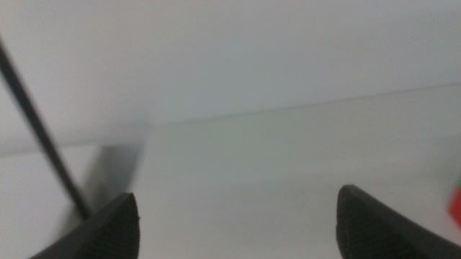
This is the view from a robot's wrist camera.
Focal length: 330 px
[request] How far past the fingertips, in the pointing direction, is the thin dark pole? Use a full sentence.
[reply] The along-axis distance from the fingertips to the thin dark pole works out to 28.3 cm.
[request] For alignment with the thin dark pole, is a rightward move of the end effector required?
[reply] no
